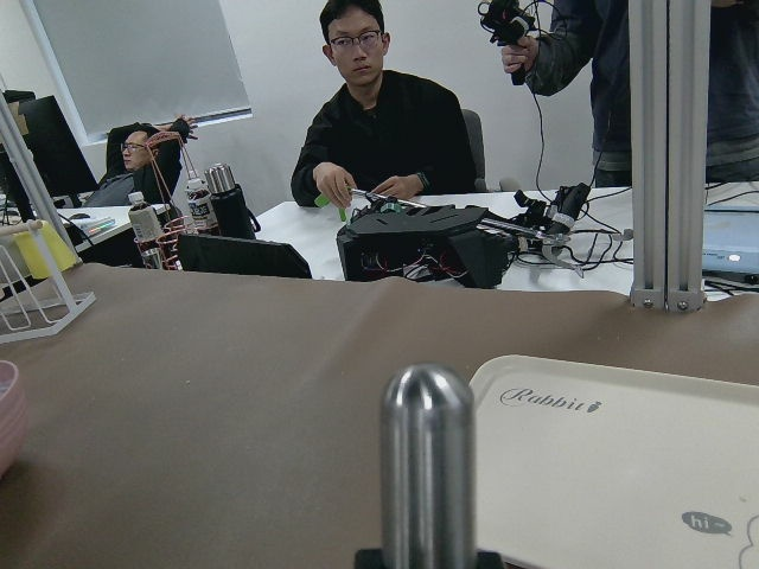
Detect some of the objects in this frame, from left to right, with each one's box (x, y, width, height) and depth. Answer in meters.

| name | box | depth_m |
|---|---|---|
| pink bowl | [0, 360, 27, 117] | 0.544 |
| white wire rack | [0, 220, 95, 124] | 1.015 |
| plastic water bottle | [128, 192, 36, 77] | 1.271 |
| plastic water bottle | [186, 177, 33, 58] | 1.293 |
| black thermos bottle | [205, 164, 56, 75] | 1.260 |
| black robotic device | [337, 202, 181, 86] | 0.957 |
| office chair | [461, 109, 28, 83] | 1.876 |
| cream rectangular tray | [471, 356, 288, 213] | 0.423 |
| black handheld device | [547, 183, 44, 52] | 1.013 |

